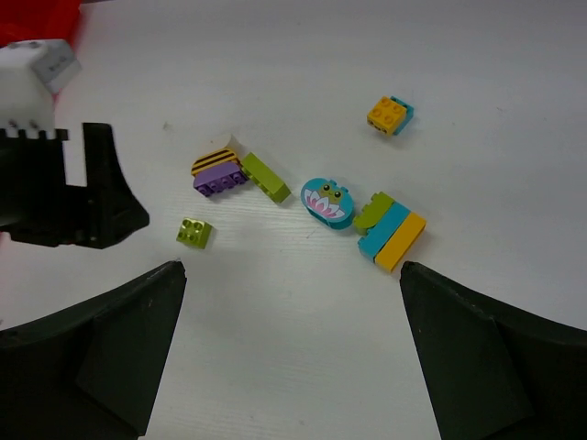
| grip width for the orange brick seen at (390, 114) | 34 millimeters. |
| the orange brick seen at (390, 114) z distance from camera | 400 millimeters. |
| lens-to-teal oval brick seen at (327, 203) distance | 394 millimeters. |
